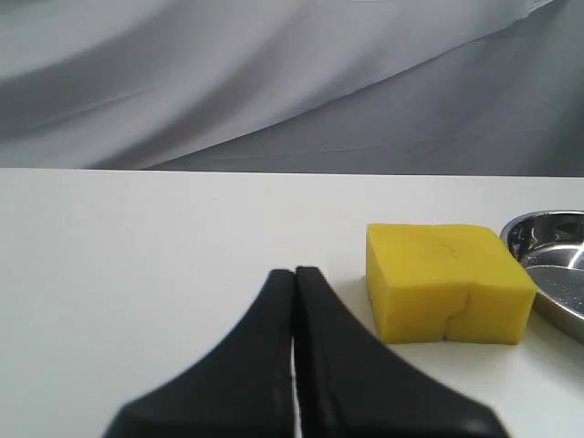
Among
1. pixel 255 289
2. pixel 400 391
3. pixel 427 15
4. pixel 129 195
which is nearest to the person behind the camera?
pixel 400 391

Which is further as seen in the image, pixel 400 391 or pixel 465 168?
pixel 465 168

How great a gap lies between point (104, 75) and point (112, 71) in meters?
0.025

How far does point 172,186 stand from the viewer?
2.129 feet

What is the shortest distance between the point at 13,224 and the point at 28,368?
9.79 inches

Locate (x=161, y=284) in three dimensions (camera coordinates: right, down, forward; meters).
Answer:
(-0.129, 0.085, 0.450)

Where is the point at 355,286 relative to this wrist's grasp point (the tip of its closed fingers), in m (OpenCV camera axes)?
(0.064, 0.057, 0.332)

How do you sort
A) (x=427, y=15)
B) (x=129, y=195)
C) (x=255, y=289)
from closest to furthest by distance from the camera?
(x=255, y=289) → (x=129, y=195) → (x=427, y=15)

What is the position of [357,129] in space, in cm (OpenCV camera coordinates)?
(18.2, -19.0, 122.4)

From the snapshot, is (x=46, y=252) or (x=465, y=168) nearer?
(x=46, y=252)

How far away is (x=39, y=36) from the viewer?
44.94 inches

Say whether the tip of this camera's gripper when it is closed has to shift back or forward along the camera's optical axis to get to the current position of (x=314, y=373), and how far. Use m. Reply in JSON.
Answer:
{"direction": "back", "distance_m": 0.049}

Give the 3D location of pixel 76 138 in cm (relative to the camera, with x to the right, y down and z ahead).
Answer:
(-59.9, -16.9, 126.7)

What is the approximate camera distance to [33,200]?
600 millimetres

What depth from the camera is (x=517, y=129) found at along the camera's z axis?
4.028ft

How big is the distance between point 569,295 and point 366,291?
20.1 cm

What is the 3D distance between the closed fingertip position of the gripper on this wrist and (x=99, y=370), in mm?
298

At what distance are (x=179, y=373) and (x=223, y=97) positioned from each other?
93.3 centimetres

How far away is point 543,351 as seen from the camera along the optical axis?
0.383m

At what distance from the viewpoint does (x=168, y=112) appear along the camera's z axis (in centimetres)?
121.7

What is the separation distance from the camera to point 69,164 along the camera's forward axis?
1296 millimetres

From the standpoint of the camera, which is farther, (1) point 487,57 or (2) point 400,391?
(1) point 487,57

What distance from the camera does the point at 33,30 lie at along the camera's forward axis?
3.728 ft

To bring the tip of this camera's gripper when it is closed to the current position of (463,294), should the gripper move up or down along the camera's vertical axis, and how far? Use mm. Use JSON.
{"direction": "down", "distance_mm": 45}

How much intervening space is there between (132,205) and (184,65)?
662 mm

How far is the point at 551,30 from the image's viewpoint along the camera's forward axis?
3.606ft

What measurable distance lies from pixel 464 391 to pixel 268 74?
948 millimetres
